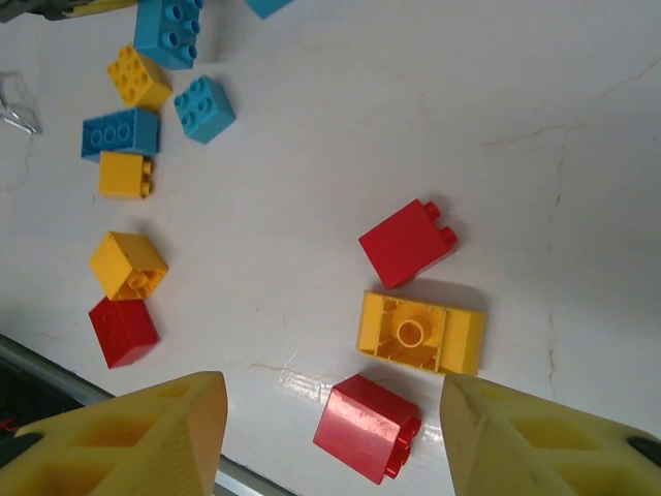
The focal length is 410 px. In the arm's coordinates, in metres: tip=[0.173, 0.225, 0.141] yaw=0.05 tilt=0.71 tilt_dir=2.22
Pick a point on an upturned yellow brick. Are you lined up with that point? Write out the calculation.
Upturned yellow brick: at (420, 331)
Going straight down, the gripper lands at: (435, 341)
Gap right in the picture ≈ -0.007 m
Gap up in the picture ≈ 0.004 m
Picture right, in the arm's axes = (cos(yaw), sin(yaw)) = (cos(0.05), sin(0.05)) = (0.999, 0.050)
Picture up, in the arm's axes = (-sin(yaw), cos(yaw)) = (-0.050, 0.999)
Move = gap right · picture right + gap up · picture up = -0.007 · (0.999, 0.050) + 0.004 · (-0.050, 0.999) = (-0.007, 0.004) m
Target = tip + move = (0.173, 0.225) + (-0.007, 0.004) = (0.166, 0.229) m
Length of the move = √((-0.007)² + 0.004²) = 0.008 m
Lined up (within 0.02 m)? 0.008 < 0.02, so yes
